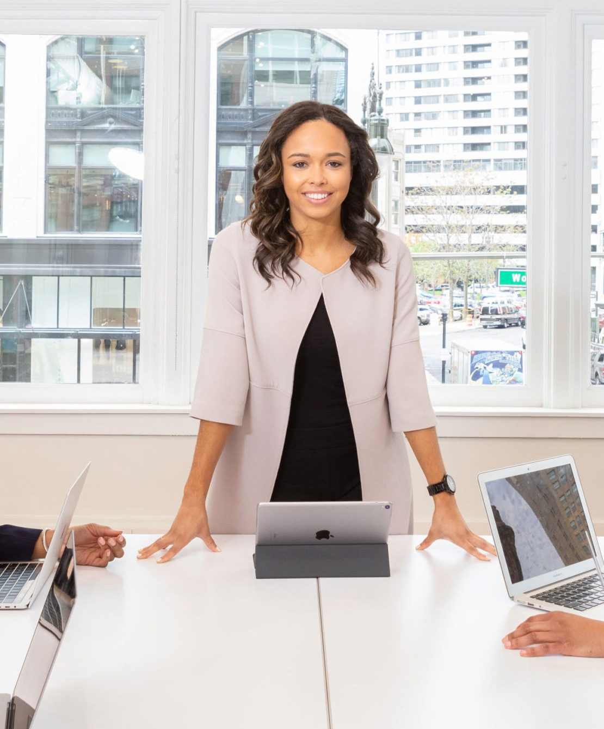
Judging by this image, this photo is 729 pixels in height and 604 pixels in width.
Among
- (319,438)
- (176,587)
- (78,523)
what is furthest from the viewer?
(78,523)

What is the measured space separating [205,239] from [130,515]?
121cm

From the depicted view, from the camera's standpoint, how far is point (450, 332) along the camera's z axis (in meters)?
3.26

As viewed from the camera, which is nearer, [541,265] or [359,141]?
[359,141]

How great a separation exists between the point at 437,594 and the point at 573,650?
28 cm

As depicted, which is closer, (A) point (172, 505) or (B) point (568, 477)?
(B) point (568, 477)

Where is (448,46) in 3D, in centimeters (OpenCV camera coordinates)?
(64, -139, 318)

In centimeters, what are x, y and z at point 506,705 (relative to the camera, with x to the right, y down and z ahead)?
(26, 43, 92)

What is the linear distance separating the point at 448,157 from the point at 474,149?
124 millimetres

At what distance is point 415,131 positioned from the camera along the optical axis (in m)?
3.20

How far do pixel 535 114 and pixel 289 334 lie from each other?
2.07m

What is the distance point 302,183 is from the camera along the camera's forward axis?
165 cm

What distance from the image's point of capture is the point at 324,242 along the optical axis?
1.74 m

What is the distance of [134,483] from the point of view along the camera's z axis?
3.04 metres

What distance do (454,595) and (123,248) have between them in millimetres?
2333

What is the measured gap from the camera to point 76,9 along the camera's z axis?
306cm

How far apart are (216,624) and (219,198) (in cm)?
231

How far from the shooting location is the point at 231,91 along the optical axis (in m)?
3.15

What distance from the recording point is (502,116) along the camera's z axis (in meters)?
3.19

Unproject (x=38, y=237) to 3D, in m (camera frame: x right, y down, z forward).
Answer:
(-1.15, -0.55, 3.17)

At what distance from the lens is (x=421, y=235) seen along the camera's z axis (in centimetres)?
322

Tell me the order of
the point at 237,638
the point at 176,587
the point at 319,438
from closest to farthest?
the point at 237,638, the point at 176,587, the point at 319,438
